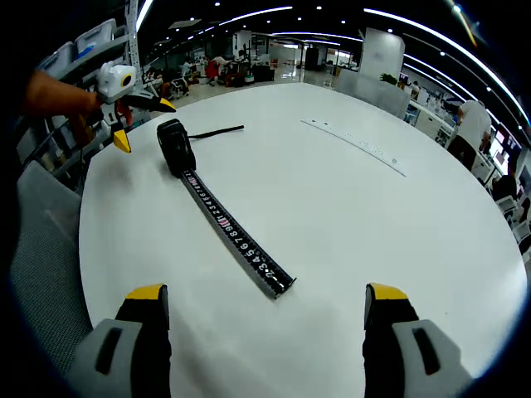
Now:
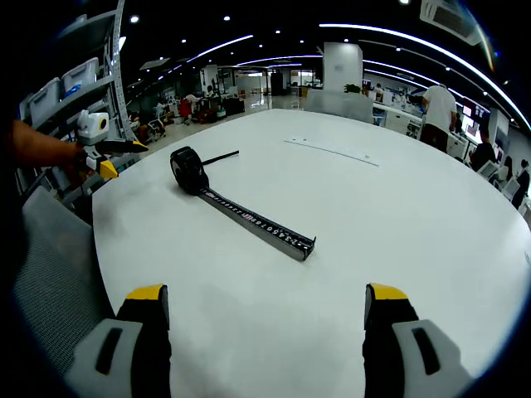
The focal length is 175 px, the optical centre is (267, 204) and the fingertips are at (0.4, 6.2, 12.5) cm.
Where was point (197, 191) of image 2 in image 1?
[180, 173]
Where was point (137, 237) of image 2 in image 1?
[119, 217]
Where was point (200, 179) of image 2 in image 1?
[186, 159]
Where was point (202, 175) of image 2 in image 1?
[189, 154]
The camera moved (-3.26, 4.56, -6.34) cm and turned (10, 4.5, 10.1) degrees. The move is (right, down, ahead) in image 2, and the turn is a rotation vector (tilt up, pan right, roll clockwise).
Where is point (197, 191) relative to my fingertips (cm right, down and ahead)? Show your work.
Same point in image 1: (180, 173)
Lens distortion: too large to triangulate
Estimated depth: about 31.8 cm
Right of the camera: about -13.5 cm
Down from the camera: about -2.6 cm
From the fingertips = (right, down, depth) - fingertips = (-13.5, -2.6, 31.8) - (0.4, 6.2, 12.5) = (-13.9, -8.8, 19.3) cm
Between the fingers? no
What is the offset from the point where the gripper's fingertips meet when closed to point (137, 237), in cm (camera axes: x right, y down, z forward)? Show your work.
Same point in image 1: (119, 217)
Lens distortion: too large to triangulate
Estimated depth: about 24.2 cm
Right of the camera: about -22.8 cm
Down from the camera: about 5.8 cm
From the fingertips = (right, down, depth) - fingertips = (-22.8, 5.8, 24.2) - (0.4, 6.2, 12.5) = (-23.2, -0.4, 11.7) cm
Between the fingers? no
